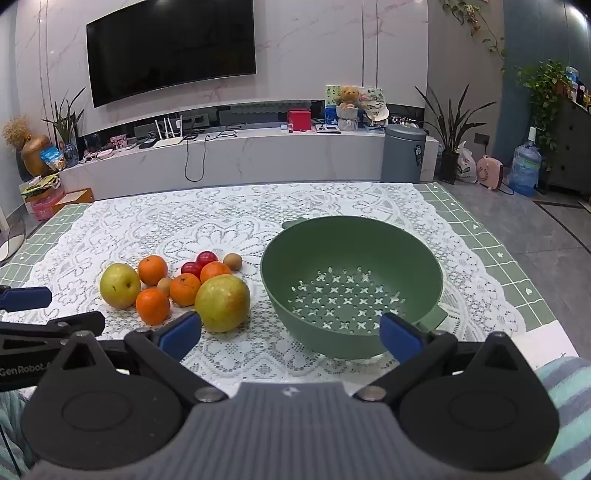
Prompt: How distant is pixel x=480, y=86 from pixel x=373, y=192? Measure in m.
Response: 1.943 meters

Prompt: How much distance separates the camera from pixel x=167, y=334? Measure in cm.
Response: 9.6 centimeters

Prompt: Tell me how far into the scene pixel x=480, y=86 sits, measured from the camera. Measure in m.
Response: 1.517 meters

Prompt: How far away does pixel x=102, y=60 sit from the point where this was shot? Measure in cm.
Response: 123.9 centimeters

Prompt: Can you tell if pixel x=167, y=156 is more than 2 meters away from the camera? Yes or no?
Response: no

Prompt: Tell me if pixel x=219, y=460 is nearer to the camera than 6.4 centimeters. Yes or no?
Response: yes

